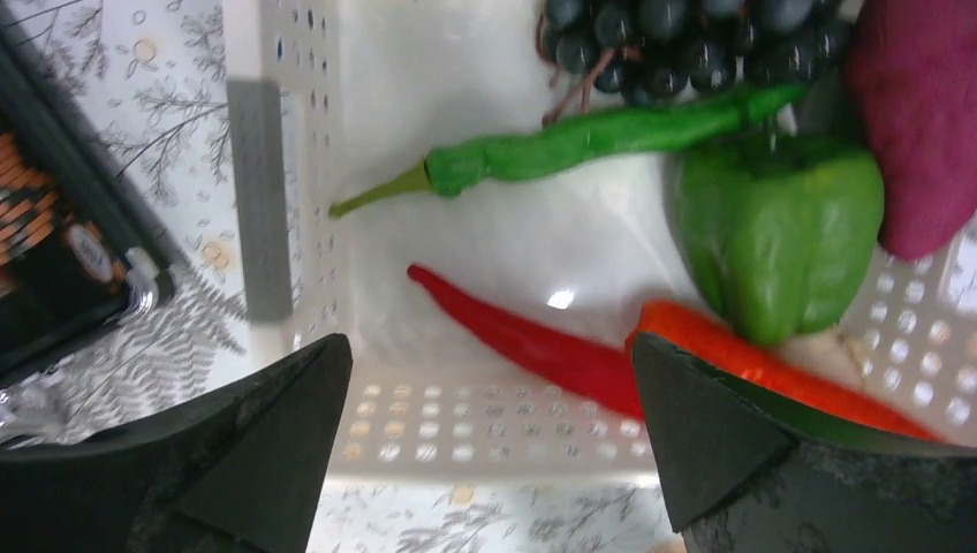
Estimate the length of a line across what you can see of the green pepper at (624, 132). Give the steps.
Physical span ≈ 19.1 cm
Edge pixels: (385, 183), (800, 96)
Span in the image = √((800 − 385)² + (183 − 96)²) = 424 px
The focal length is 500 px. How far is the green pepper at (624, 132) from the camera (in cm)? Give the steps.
Distance from the camera = focal length × physical span ÷ span in the image = 500 × 19.1 ÷ 424 = 22.5 cm
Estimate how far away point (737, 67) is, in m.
0.199
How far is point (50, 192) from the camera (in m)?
0.202
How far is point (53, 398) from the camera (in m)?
0.257
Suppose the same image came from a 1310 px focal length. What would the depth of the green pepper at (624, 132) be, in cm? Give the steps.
Distance from the camera = focal length × physical span ÷ span in the image = 1310 × 19.1 ÷ 424 = 59.0 cm
